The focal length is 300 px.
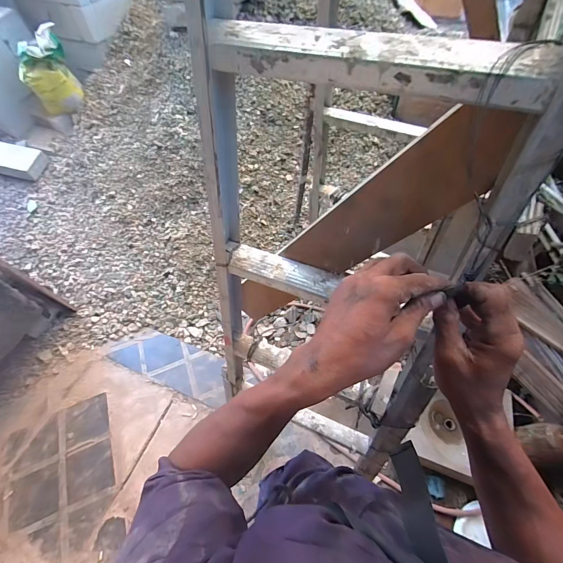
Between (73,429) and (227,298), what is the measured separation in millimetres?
1390

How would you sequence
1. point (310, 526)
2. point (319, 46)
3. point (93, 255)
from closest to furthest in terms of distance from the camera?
1. point (310, 526)
2. point (319, 46)
3. point (93, 255)

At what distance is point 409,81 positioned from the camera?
0.25 metres

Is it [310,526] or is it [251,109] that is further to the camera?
[251,109]

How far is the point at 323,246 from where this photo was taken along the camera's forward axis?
1.549 feet

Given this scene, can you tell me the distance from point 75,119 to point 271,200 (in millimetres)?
1628

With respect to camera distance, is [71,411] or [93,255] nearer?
[71,411]

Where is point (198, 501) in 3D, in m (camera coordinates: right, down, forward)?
(-0.074, 0.194, 0.262)

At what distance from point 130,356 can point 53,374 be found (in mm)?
403

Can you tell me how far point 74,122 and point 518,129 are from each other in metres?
2.78

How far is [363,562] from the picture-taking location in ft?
0.64

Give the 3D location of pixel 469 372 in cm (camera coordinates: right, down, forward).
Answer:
(17.8, 8.6, 28.1)

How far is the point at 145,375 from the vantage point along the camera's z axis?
1558 mm

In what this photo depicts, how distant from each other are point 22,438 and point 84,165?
167.6 centimetres

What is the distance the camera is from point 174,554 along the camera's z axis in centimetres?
20.8

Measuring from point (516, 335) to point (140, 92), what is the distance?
8.495ft

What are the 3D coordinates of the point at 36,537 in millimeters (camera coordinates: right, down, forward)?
(-991, 1037, 1199)

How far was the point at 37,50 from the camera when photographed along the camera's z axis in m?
1.97

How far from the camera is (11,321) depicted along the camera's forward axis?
1387 mm

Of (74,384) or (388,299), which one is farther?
(74,384)

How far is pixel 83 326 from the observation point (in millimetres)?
1697

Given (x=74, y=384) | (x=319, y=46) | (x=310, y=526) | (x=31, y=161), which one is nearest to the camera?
(x=310, y=526)

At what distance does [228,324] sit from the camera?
0.66m
